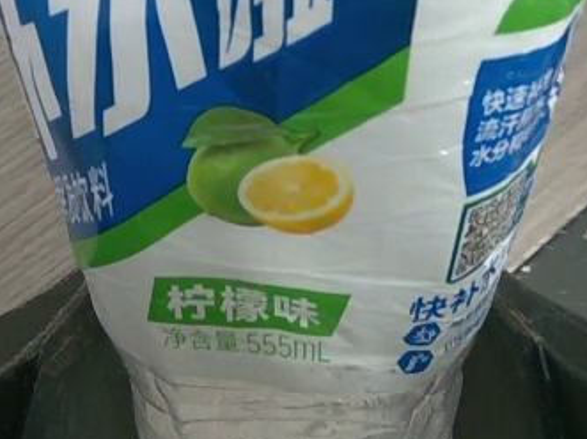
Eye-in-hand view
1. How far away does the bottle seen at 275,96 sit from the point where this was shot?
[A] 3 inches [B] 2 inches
A
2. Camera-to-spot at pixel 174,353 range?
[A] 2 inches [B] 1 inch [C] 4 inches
C
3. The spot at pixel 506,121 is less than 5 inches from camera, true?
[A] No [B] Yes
B
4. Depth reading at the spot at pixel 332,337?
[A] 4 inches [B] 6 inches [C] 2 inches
A
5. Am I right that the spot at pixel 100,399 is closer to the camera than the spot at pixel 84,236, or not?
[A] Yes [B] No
B
